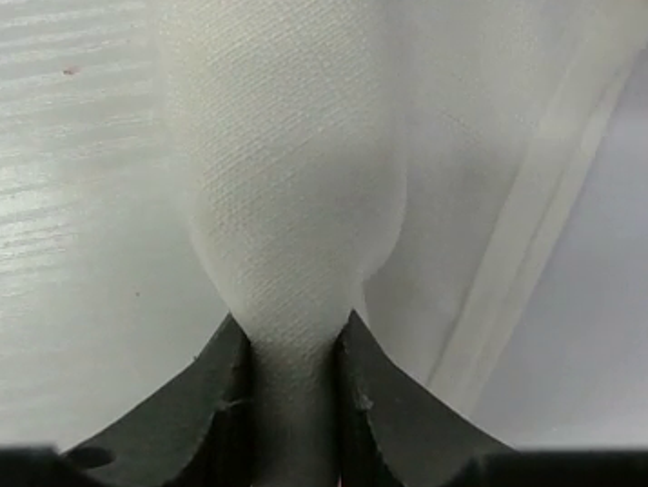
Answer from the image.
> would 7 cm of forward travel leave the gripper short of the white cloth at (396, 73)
No.
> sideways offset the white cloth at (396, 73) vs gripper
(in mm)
Right by 22 mm.
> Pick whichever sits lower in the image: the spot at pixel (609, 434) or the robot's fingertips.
The spot at pixel (609, 434).
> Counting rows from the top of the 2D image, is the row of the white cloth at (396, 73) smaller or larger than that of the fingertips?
Smaller.
